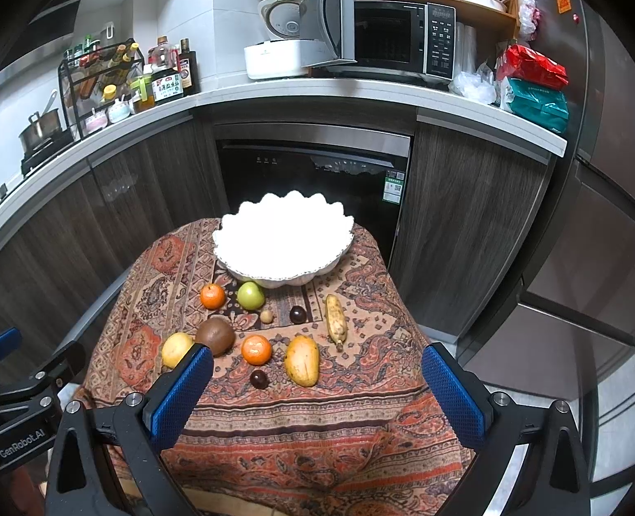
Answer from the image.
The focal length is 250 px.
Q1. Does the patterned paisley cloth at pixel [355, 424] or the dark built-in oven at pixel [309, 181] sit farther from the camera?
A1. the dark built-in oven

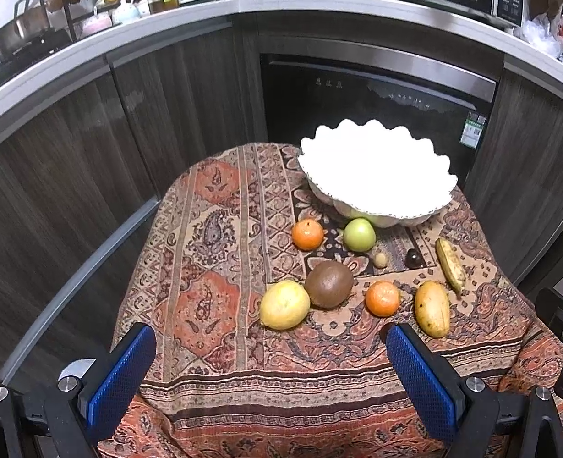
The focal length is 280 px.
Q2. Does the patterned cloth at pixel [228, 254] or the white scalloped bowl at pixel [374, 175] sit farther from the camera?
A2. the white scalloped bowl

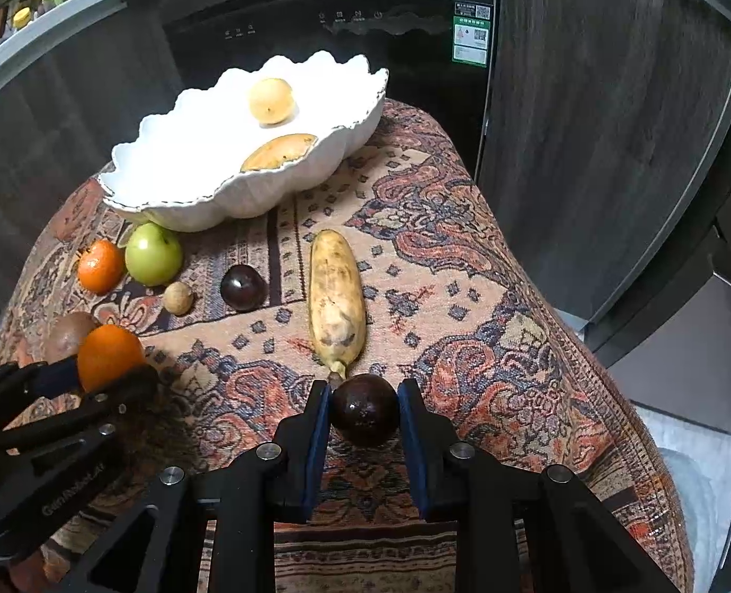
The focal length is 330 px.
Q3. Does the dark round fruit at pixel [365, 409] or the banana at pixel [336, 299] sit farther from the camera?
A3. the banana

